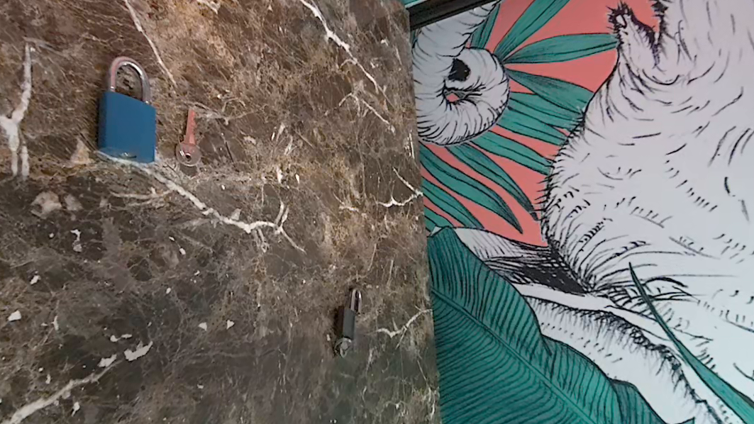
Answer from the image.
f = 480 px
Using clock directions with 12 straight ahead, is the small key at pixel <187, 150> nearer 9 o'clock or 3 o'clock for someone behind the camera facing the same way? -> 9 o'clock.
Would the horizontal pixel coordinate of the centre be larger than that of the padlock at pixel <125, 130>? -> Yes.
